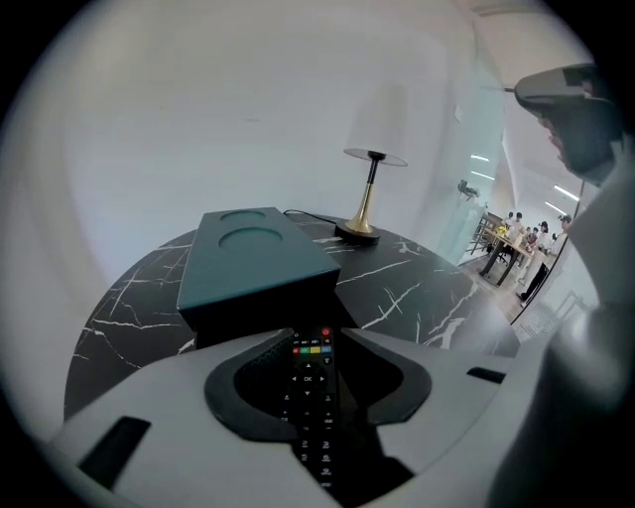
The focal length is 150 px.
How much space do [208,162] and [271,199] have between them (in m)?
0.230

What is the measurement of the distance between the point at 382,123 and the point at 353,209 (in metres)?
0.340

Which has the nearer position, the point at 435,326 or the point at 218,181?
the point at 435,326

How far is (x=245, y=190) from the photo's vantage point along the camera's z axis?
0.430m

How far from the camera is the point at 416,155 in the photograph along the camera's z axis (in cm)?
56.2

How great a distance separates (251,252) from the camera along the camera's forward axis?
15.8 cm

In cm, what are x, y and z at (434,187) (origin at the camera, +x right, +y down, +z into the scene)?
(68.5, -39.9, 70.8)

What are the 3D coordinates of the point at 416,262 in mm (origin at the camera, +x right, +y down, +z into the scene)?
(249, 20, 339)

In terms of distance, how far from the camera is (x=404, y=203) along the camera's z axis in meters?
0.697

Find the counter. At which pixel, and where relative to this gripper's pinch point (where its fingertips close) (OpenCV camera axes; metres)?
(428, 287), offset (0.213, 0.012, 0.147)

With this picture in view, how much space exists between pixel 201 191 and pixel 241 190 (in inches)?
5.03

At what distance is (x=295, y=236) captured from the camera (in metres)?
0.202

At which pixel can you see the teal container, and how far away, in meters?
(254, 263), 0.143 meters

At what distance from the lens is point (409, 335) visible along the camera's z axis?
16.3 cm

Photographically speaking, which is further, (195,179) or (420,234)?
(420,234)

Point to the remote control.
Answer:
(311, 397)

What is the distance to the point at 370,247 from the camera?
370 mm

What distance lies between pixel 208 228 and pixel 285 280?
0.532 feet

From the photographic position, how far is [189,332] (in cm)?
12.1

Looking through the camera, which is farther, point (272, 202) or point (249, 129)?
point (272, 202)
